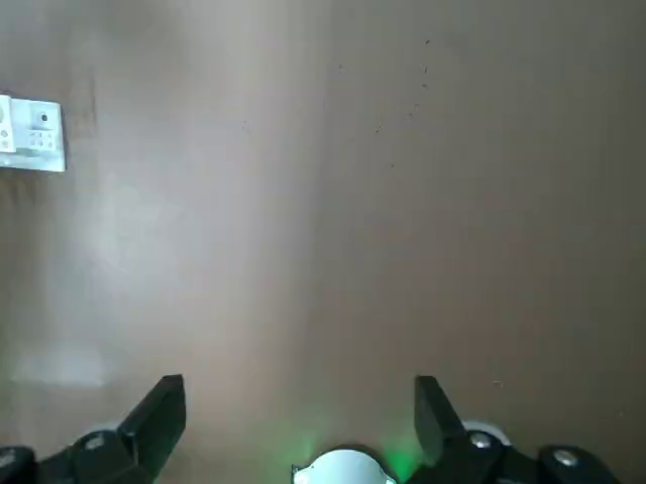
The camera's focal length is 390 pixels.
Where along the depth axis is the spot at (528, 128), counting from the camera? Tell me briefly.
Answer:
The camera is 55.2 centimeters from the spot at (528, 128).
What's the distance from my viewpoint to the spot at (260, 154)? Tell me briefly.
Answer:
Around 57.5 centimeters.
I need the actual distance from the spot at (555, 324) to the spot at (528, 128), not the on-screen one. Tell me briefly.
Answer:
About 31.4 centimeters, straight-line.
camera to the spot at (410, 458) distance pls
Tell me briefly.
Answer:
Close to 70.0 centimeters.
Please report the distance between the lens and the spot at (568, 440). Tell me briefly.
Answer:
Roughly 68.0 centimeters.
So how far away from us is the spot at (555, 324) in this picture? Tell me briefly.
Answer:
The depth is 62.5 centimeters.
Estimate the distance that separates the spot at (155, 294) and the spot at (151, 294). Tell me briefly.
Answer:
They're about 0.7 centimeters apart.
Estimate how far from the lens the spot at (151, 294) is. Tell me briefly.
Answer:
Somewhere near 63.7 centimeters.
